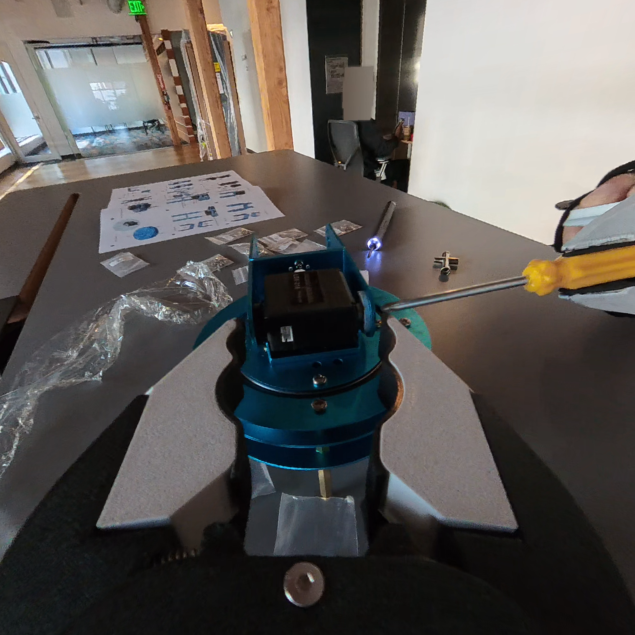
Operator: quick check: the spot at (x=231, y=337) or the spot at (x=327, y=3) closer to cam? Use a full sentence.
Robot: When the spot at (x=231, y=337) and the spot at (x=327, y=3) are compared by distance to the camera, the closer is the spot at (x=231, y=337).
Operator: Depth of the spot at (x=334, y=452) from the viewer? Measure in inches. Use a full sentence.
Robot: Measured from the camera, the spot at (x=334, y=452) is 5.5 in away.
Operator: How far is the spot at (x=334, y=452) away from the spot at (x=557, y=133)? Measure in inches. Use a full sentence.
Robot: The spot at (x=334, y=452) and the spot at (x=557, y=133) are 111.3 in apart.
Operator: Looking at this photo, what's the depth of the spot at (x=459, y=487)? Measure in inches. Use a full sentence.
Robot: The distance from the camera to the spot at (x=459, y=487) is 2.5 in.
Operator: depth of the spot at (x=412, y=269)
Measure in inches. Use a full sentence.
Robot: In this image, the depth of the spot at (x=412, y=269) is roughly 15.5 in.
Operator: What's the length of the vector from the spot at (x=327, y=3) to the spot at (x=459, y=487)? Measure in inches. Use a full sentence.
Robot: Taking depth into account, the spot at (x=327, y=3) and the spot at (x=459, y=487) are 237.5 in apart.
